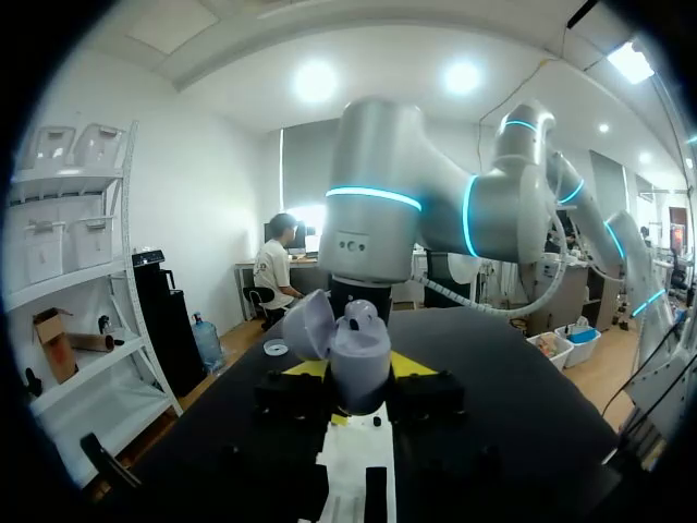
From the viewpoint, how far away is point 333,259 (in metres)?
0.200

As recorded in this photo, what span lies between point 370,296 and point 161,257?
5.671ft

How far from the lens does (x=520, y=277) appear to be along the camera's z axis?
1848 millimetres

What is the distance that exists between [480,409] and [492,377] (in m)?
0.090

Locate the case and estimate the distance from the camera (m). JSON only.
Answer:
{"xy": [359, 355], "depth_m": 0.082}

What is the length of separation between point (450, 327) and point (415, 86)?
2.379m

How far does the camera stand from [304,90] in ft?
5.861

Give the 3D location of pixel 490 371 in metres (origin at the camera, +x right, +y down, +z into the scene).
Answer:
(0.248, 0.197, 0.349)

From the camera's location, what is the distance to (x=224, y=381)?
354mm

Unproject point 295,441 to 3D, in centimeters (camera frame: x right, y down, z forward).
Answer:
(-2.0, 5.5, 5.5)

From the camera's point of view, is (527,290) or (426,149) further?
(527,290)

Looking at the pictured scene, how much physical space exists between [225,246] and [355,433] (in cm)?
242.2

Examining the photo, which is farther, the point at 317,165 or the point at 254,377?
the point at 317,165

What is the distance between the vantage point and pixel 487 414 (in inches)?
9.63

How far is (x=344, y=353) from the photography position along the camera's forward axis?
83 millimetres

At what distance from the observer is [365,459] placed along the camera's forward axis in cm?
20.1

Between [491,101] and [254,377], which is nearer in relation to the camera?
[254,377]

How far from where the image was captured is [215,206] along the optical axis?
196.3cm
